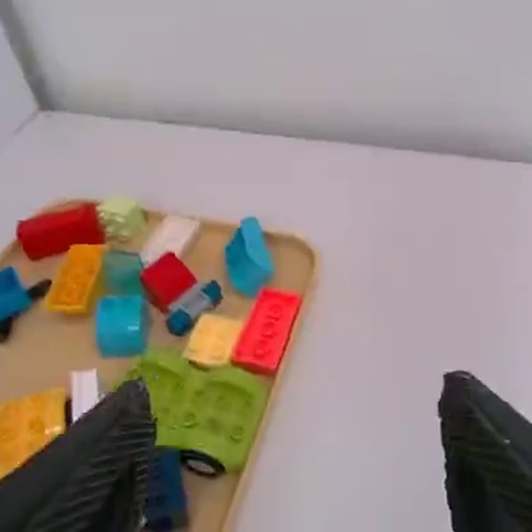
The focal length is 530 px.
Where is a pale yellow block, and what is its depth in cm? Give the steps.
Location: (213, 339)
Endpoints: (191, 332), (234, 347)
Size in pixels = sqrt((234 - 191)**2 + (347 - 332)**2) = 46 px
Actual size ~ 3.2 cm
Distance from the camera = focal length * actual size / size in pixels = 530 * 3.2 / 46 = 36.9 cm
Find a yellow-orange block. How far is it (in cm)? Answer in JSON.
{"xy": [21, 429], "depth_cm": 31.7}
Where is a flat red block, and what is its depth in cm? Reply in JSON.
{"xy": [266, 329], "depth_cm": 38.0}
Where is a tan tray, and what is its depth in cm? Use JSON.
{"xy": [34, 354], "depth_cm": 38.6}
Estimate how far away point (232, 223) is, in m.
0.46
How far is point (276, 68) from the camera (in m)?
0.56
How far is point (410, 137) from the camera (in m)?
0.57
